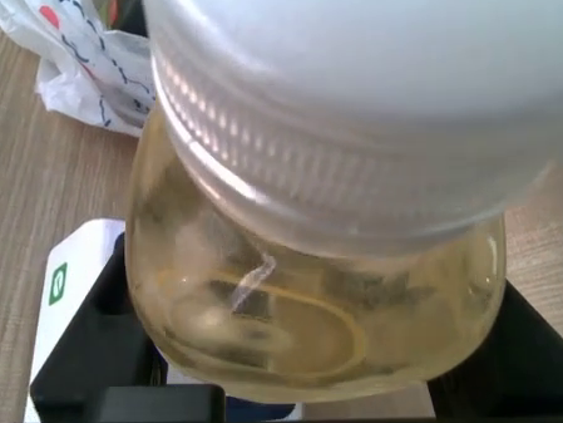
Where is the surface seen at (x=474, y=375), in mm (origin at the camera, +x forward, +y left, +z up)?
(77, -35, -30)

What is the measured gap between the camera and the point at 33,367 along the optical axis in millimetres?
186

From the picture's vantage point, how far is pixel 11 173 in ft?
0.73

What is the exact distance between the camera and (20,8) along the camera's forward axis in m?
0.22

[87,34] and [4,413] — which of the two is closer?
[4,413]

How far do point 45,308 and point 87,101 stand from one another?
4.81 inches

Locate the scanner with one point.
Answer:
(77, 324)

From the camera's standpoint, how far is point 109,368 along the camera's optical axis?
6.8cm

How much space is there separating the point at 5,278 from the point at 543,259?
0.40 metres

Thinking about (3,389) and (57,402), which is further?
(3,389)

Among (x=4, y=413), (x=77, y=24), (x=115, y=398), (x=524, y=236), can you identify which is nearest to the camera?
(x=115, y=398)

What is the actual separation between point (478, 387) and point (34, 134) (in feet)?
0.86

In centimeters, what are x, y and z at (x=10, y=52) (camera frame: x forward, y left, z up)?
(25.2, 17.8, 10.5)

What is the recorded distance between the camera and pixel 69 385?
0.06 m

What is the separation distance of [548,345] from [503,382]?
14mm

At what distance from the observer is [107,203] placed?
0.844 feet

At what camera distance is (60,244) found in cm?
20.5

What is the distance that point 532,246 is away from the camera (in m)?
0.37
